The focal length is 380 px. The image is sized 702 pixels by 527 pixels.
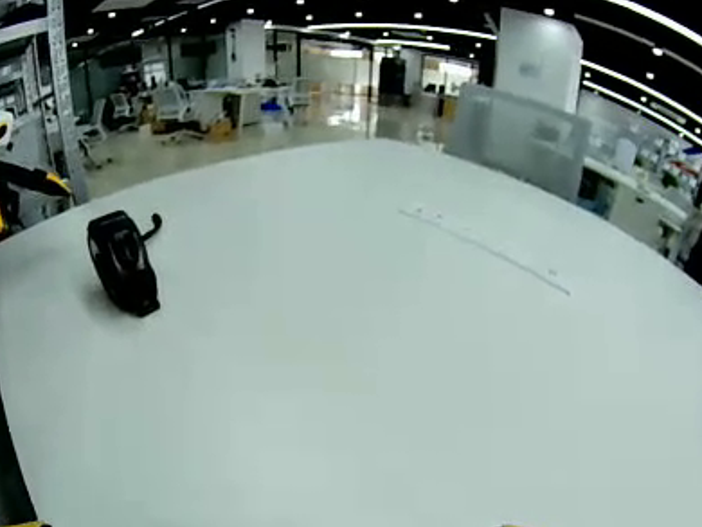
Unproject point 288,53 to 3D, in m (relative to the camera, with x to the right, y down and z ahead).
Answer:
(-0.793, -3.439, 5.439)

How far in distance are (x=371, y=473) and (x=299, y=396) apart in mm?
78

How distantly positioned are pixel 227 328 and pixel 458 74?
5.933 m

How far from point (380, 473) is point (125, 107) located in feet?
19.103

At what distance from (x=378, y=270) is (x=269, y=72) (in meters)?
5.993

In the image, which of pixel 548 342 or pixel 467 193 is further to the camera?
pixel 467 193

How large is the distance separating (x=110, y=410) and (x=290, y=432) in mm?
134

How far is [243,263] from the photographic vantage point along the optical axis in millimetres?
404

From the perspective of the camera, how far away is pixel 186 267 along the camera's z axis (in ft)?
1.288

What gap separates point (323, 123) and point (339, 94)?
3.843ft

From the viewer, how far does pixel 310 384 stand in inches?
10.48

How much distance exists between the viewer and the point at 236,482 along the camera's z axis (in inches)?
7.44

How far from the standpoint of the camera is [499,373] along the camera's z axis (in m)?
0.298

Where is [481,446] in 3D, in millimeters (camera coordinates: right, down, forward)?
(95, 119, 230)

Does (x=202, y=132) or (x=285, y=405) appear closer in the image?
(x=285, y=405)

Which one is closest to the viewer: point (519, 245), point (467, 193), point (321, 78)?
point (519, 245)

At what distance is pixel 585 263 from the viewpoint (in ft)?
1.717

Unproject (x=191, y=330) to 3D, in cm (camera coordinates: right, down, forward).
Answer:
(-13.7, 5.5, 30.4)

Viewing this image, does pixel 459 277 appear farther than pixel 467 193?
No

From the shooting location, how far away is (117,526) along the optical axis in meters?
0.148

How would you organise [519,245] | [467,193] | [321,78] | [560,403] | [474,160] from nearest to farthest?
[560,403], [519,245], [467,193], [474,160], [321,78]

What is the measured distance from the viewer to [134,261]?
32.1 cm

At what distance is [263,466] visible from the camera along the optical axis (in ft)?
0.658
